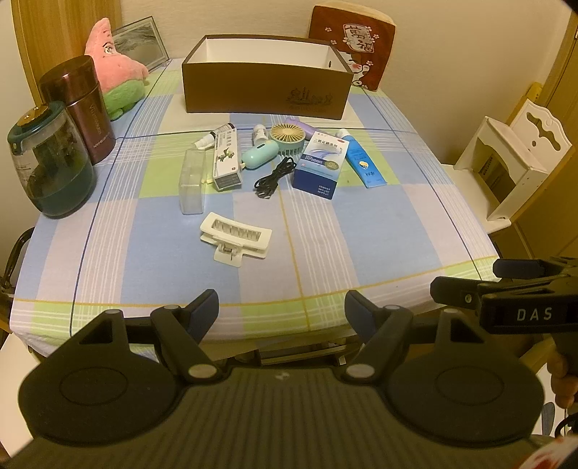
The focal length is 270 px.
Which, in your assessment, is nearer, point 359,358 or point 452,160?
point 359,358

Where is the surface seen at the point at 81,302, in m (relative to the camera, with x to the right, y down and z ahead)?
(-0.252, 0.092, 0.262)

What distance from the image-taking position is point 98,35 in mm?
376

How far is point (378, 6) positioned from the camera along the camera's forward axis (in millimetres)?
643

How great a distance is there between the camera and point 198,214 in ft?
1.197

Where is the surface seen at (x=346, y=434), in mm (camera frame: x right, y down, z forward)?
(13, 40, 40)

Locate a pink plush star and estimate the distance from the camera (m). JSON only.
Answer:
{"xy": [114, 69], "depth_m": 0.408}

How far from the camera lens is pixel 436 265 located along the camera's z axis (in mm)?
352

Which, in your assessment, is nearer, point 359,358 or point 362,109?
point 359,358

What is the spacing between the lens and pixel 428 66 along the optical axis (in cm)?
84.6

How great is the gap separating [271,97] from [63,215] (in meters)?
0.450

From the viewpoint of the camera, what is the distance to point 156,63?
0.645 meters

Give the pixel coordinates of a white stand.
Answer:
(513, 162)

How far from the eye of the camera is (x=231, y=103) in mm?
511

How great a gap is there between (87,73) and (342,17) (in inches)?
23.97

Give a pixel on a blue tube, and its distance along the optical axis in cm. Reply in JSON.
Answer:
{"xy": [361, 162], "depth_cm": 46.1}

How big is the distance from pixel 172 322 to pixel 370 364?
6.6 centimetres

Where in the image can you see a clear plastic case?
[192,182]

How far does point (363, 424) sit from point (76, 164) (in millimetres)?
434

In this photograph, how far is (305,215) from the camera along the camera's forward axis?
1.256 ft

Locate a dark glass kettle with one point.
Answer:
[51, 162]

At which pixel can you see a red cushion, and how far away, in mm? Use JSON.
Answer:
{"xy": [352, 43], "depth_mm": 588}

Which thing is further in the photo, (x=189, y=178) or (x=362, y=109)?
(x=362, y=109)
